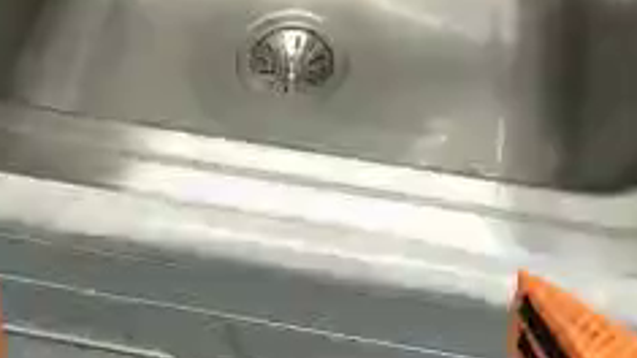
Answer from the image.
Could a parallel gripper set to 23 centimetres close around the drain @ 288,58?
Yes

